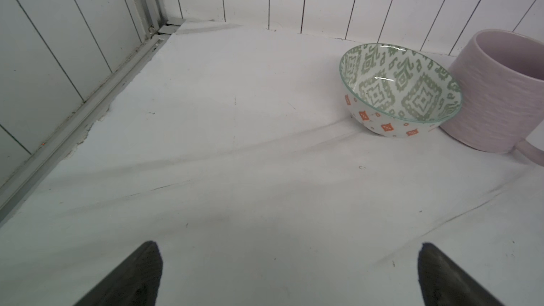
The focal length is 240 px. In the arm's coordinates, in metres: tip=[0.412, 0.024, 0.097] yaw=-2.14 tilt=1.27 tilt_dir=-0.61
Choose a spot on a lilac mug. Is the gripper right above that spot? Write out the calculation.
Lilac mug: at (515, 77)
Going straight down, the gripper lands at: (277, 301)
Offset right in the picture ≈ 0.185 m
Offset up in the picture ≈ 0.129 m
Picture right, in the arm's axes = (cos(yaw), sin(yaw)) = (cos(-2.14), sin(-2.14)) = (-0.539, -0.842)
Picture up, in the arm's axes = (-sin(yaw), cos(yaw)) = (0.842, -0.539)
Move = offset right · picture right + offset up · picture up = 0.185 · (-0.539, -0.842) + 0.129 · (0.842, -0.539) = (0.009, -0.225) m
Target = tip + move = (0.412, 0.024) + (0.009, -0.225) = (0.421, -0.201) m
Distance to move = √(0.009² + (-0.225)²) = 0.225 m
Lined up (within 0.02 m)? 0.225 ≥ 0.02, so no
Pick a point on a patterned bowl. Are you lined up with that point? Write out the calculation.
Patterned bowl: at (403, 95)
Going straight down, the gripper lands at: (277, 301)
Offset right in the picture ≈ 0.129 m
Offset up in the picture ≈ 0.169 m
Picture right, in the arm's axes = (cos(yaw), sin(yaw)) = (cos(-2.14), sin(-2.14)) = (-0.539, -0.842)
Picture up, in the arm's axes = (-sin(yaw), cos(yaw)) = (0.842, -0.539)
Move = offset right · picture right + offset up · picture up = 0.129 · (-0.539, -0.842) + 0.169 · (0.842, -0.539) = (0.073, -0.200) m
Target = tip + move = (0.412, 0.024) + (0.073, -0.200) = (0.485, -0.176) m
Distance to move = √(0.073² + (-0.200)²) = 0.213 m
Lined up (within 0.02 m)? 0.213 ≥ 0.02, so no
